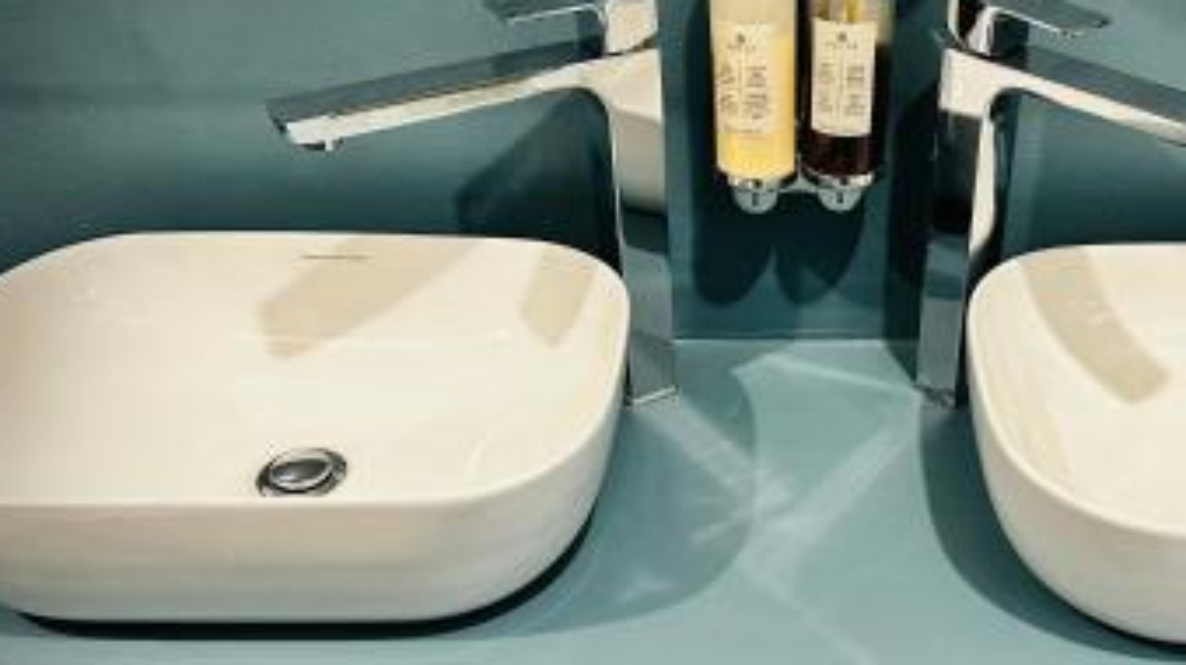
Query: What is the depth value of the amber soap dispenser bottle seen at <848, 43>? Report lengths in millimetres. Tell me briefly.
Result: Roughly 1043 mm from the viewpoint.
Query: So how far away from us is the white label on bottle seen at <841, 78> in this picture? Report lengths in millimetres. Answer in a sentence.
Result: I'd estimate 1055 mm.
Query: the depth at the faucet handle lever seen at <596, 5>? Report lengths in millimetres. Tell me briefly.
Result: 1020 mm or so.
Query: camera to the point at <309, 582> distance pls
Report lengths in millimetres. Answer in a sentence.
Result: Its depth is about 942 mm.
Query: What's the camera depth reading for the point at <1058, 407>? Report lengths in millimetres. Tell me briefly.
Result: About 1096 mm from the camera.
Query: Give the depth of the point at <1166, 344> relative to the camera. Report lengths in millimetres. Answer in a sentence.
Result: I'd estimate 1151 mm.
